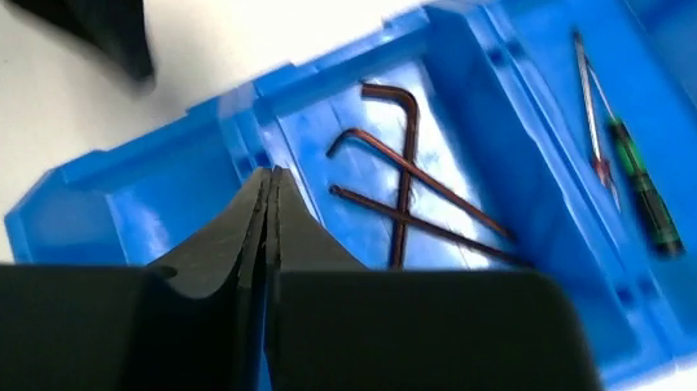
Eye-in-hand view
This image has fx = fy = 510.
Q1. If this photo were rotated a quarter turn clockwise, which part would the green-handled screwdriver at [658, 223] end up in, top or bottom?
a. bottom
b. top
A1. a. bottom

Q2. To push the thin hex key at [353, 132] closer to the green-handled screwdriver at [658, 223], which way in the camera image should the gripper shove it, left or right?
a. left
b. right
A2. b. right

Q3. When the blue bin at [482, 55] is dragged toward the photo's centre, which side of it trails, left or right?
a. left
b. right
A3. b. right

